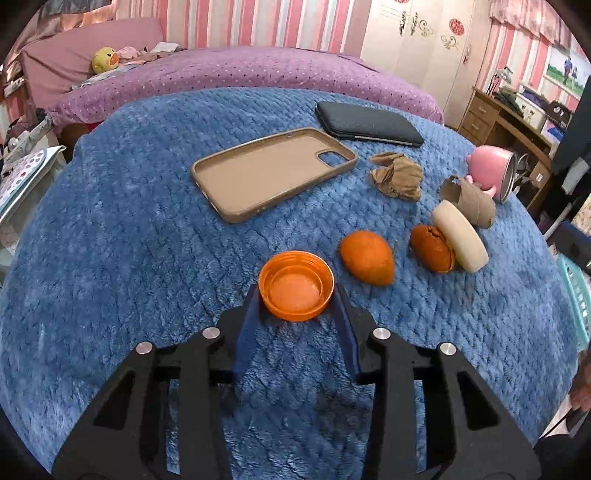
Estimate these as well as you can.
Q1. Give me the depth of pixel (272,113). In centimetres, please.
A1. 25.7

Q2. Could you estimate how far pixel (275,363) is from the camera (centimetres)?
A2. 9.7

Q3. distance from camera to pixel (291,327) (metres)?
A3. 0.110

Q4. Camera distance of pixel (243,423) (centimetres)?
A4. 7.3

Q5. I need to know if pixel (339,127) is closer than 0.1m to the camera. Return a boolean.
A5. False

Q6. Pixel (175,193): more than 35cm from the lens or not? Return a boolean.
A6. False

